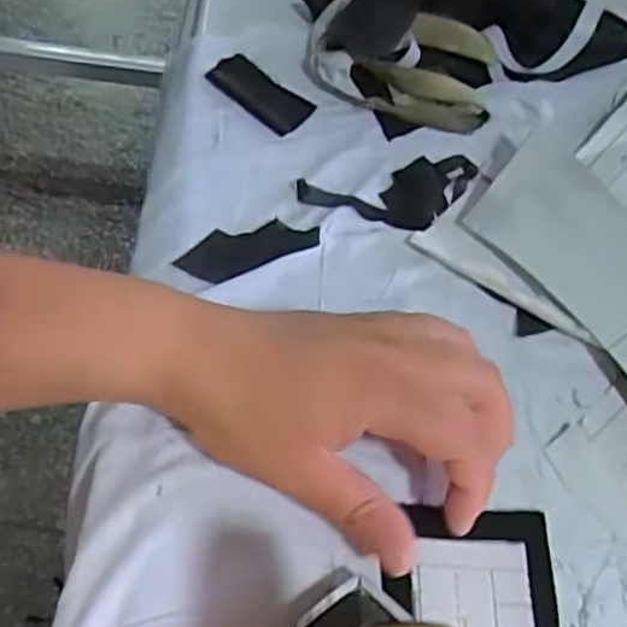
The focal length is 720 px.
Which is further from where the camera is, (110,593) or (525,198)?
(525,198)

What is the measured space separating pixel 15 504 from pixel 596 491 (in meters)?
0.982

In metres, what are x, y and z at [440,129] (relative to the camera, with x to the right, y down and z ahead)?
(0.069, -0.099, 0.403)

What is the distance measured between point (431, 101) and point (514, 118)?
5.5 centimetres

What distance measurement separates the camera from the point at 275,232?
13.76 inches

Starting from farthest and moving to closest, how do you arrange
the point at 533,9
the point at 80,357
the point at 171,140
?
the point at 533,9, the point at 171,140, the point at 80,357

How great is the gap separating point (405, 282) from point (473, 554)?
128 millimetres

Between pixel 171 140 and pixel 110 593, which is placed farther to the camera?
pixel 171 140

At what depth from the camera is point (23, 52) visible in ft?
4.693

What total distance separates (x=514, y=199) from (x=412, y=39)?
0.116 meters

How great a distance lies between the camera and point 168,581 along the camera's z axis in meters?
0.264

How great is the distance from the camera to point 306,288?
0.343 meters

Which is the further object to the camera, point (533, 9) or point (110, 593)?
point (533, 9)

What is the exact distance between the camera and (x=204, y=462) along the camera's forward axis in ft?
0.955

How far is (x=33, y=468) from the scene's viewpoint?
3.651ft

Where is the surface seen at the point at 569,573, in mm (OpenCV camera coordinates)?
(101, 103, 284)

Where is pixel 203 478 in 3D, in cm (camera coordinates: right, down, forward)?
(-4.5, 6.7, 28.8)

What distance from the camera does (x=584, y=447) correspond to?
313 mm

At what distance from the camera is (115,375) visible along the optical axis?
25.9 cm

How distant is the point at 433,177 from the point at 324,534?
0.196 meters

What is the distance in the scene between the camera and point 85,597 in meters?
0.262

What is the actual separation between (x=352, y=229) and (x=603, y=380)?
0.136 m

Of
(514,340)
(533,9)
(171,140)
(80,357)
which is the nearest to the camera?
(80,357)
